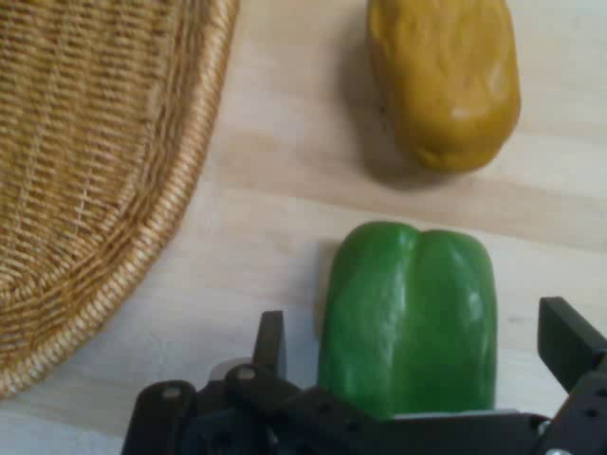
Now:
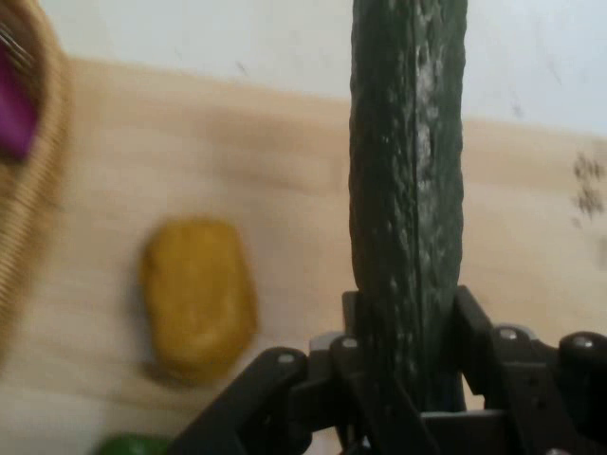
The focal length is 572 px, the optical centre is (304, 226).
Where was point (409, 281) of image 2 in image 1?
out of view
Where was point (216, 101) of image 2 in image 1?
out of view
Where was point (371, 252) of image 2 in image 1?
out of view
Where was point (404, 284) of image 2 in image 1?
out of view
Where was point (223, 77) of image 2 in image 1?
out of view
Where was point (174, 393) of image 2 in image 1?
[402, 194]
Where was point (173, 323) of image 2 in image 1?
[430, 82]
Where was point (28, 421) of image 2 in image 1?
[231, 224]
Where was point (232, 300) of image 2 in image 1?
[506, 53]
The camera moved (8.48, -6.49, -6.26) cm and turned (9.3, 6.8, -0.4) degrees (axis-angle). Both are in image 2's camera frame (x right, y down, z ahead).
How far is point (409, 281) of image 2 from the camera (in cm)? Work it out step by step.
Match in image 1: out of view, so can't triangulate
Depth by eye ≈ 15.8 cm
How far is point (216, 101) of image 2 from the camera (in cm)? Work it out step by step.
Match in image 1: out of view, so can't triangulate
Depth by eye ≈ 37.5 cm
